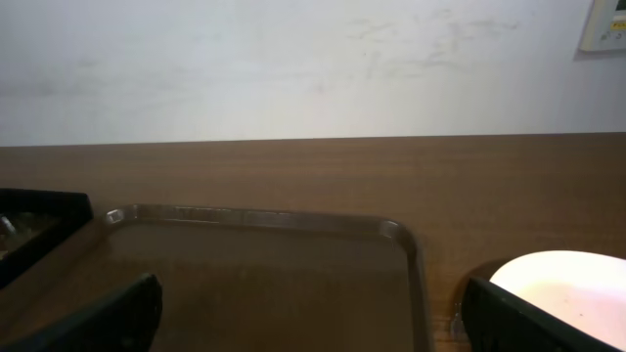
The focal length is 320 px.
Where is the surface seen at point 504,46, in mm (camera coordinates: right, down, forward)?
(318, -211, 516)

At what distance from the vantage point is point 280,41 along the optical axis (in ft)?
1.832

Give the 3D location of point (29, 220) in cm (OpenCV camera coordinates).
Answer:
(-40.0, 6.5, 44.8)

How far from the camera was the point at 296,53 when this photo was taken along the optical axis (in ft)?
1.850

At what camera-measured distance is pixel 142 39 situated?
1.927ft

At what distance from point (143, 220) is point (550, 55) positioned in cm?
67.7

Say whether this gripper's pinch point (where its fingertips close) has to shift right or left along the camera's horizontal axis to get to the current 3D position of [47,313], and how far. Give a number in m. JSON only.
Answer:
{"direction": "left", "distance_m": 0.255}

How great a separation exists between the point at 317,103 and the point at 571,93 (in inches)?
17.25

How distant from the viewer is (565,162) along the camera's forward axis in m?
0.475

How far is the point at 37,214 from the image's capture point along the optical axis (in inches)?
18.07

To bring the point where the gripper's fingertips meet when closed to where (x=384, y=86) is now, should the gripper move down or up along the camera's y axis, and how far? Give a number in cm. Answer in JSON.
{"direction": "up", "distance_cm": 19.4}

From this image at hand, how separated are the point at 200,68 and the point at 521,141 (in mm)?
598

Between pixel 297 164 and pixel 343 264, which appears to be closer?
pixel 343 264

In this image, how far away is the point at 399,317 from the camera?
272 millimetres

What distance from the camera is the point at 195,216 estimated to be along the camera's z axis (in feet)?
1.385

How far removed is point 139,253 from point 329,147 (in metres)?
0.356

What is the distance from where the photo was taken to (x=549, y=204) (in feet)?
1.281

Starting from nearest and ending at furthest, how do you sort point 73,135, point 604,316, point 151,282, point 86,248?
point 151,282 < point 604,316 < point 86,248 < point 73,135

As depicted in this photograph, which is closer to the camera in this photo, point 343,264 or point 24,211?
point 343,264

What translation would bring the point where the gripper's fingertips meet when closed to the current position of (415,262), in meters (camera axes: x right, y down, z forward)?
(0.104, 0.052, 0.219)

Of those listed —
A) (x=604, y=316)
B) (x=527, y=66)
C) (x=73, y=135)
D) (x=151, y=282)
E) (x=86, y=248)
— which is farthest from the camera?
(x=73, y=135)

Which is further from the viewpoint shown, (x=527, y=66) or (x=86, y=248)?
(x=527, y=66)

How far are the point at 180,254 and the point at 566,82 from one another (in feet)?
2.145

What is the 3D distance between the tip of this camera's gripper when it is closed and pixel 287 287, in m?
0.230

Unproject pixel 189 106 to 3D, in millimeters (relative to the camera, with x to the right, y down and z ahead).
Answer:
(-244, -139, 640)

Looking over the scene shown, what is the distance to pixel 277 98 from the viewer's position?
1.995 ft

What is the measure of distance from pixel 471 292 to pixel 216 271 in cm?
29.5
